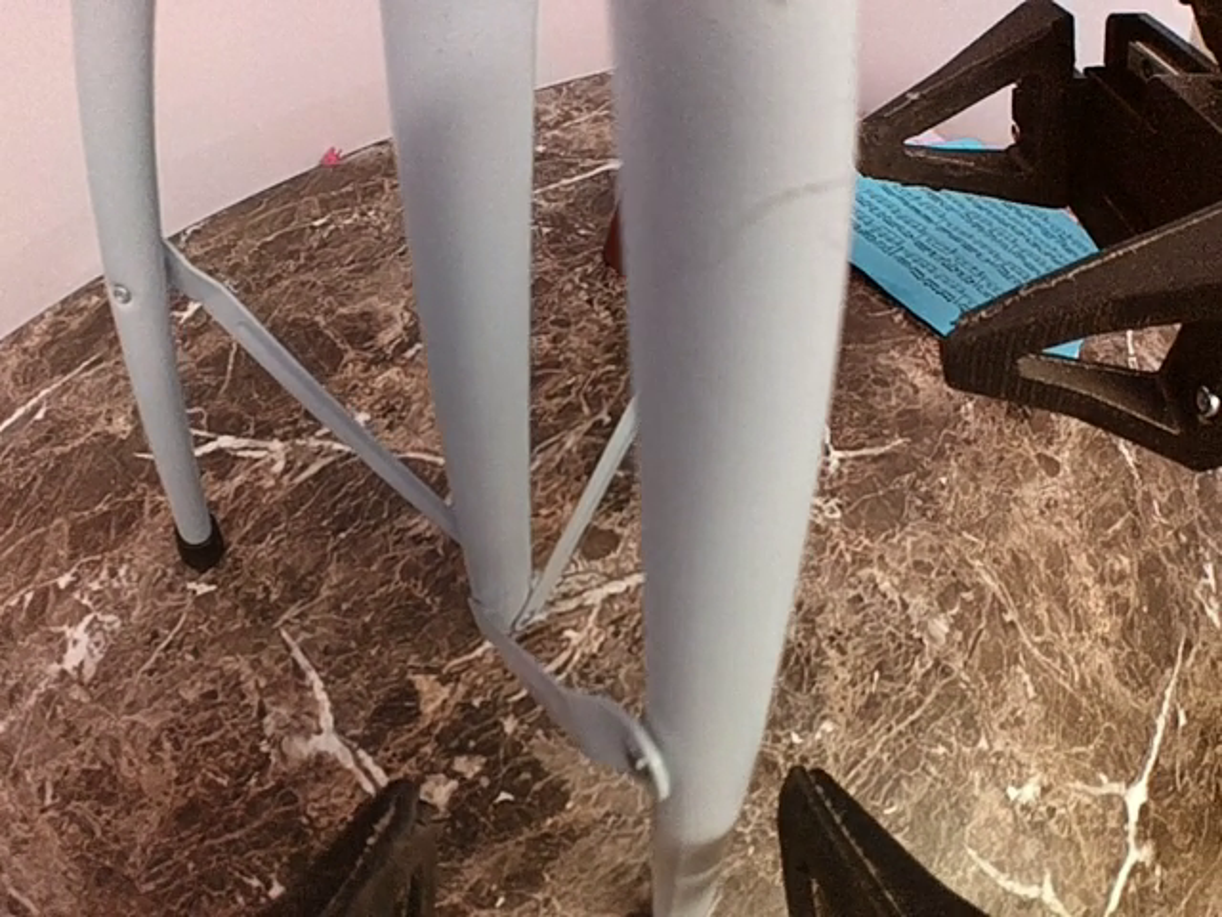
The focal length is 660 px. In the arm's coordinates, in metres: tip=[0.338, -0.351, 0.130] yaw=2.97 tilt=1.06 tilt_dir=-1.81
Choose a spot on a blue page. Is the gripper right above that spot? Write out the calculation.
Blue page: at (944, 249)
Going straight down, the gripper lands at: (571, 846)
Offset right in the image ≈ 0.253 m
Offset up in the image ≈ 0.340 m
Image right, in the arm's axes = (cos(yaw), sin(yaw)) = (cos(2.97), sin(2.97)) = (-0.985, 0.171)
Image up, in the arm's axes = (-sin(yaw), cos(yaw)) = (-0.171, -0.985)
Move = offset right × image right + offset up × image up = 0.253 × (-0.985, 0.171) + 0.340 × (-0.171, -0.985) = (-0.307, -0.292) m
New position = tip + move = (0.338, -0.351) + (-0.307, -0.292) = (0.031, -0.643) m
Distance to move = √((-0.307)² + (-0.292)²) = 0.424 m
Lined up (within 0.02 m)? 0.424 ≥ 0.02, so no
